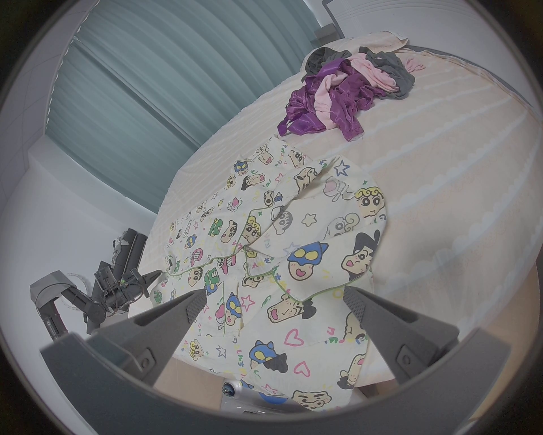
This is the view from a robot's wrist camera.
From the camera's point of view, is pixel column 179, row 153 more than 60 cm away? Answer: yes
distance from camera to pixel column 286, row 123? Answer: 40.7 cm
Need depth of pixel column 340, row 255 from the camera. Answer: 13.9 cm
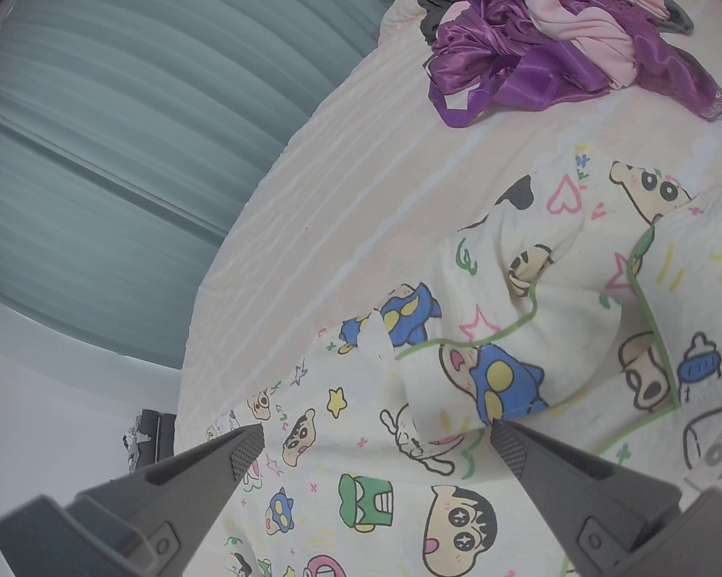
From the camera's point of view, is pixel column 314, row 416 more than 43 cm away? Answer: no
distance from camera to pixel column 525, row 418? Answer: 8.0 cm
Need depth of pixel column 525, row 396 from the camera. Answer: 8.1 cm
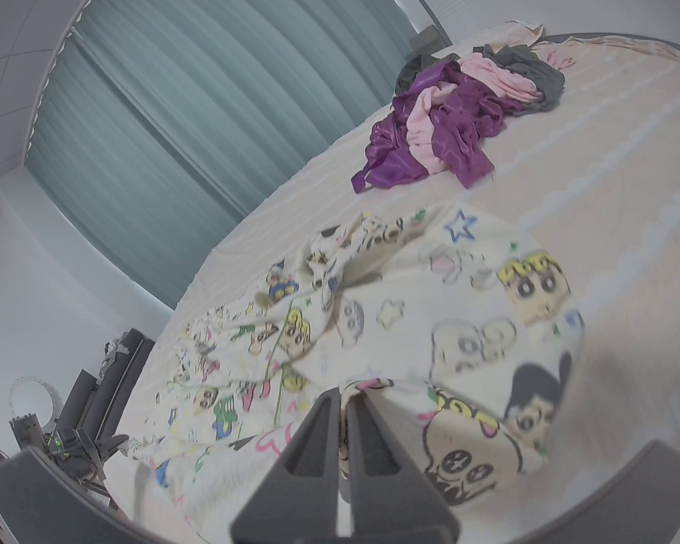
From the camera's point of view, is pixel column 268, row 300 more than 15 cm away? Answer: yes
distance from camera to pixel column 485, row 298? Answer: 11.6 cm
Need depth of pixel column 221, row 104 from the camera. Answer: 112.8 cm
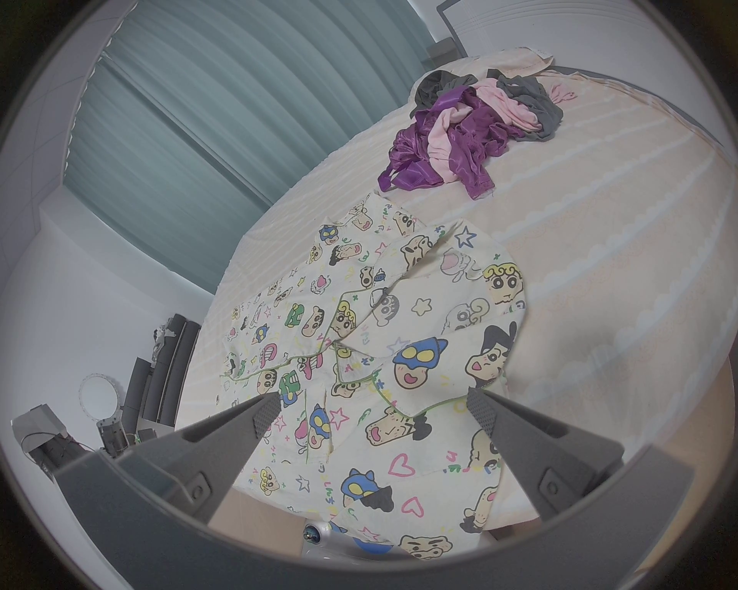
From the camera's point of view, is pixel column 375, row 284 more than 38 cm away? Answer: no
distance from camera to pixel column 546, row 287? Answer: 14.1 cm
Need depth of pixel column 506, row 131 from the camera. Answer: 24.0 cm
